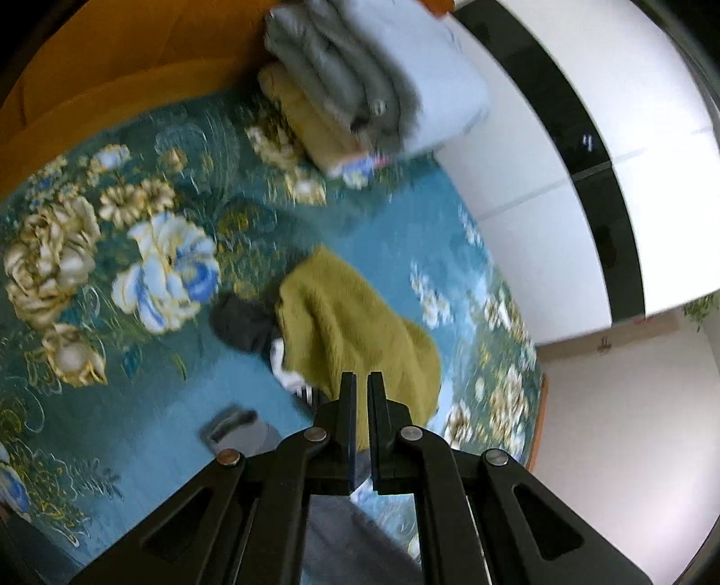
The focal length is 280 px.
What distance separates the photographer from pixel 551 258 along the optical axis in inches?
50.77

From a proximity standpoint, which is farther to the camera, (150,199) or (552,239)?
(552,239)

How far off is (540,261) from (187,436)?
5.631ft

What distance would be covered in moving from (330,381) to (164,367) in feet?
0.89

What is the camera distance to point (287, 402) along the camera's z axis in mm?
451

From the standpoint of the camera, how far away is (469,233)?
43.29 inches

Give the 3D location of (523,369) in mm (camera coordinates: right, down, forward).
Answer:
(822, 316, 1192)

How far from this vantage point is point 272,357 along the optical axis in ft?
1.39

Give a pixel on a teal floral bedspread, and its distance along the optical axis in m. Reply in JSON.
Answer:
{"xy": [149, 374], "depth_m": 0.316}

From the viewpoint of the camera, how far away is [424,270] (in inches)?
31.72

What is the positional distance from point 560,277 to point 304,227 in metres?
1.51

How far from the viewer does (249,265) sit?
46.6cm

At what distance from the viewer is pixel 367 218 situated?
27.55 inches

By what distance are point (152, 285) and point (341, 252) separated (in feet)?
1.32

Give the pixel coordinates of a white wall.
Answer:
[626, 412]

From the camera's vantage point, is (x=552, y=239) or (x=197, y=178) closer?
(x=197, y=178)

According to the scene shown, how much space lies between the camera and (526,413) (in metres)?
1.15

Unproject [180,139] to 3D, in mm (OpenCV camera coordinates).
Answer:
(-364, -339, 399)

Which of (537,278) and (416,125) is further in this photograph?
(537,278)
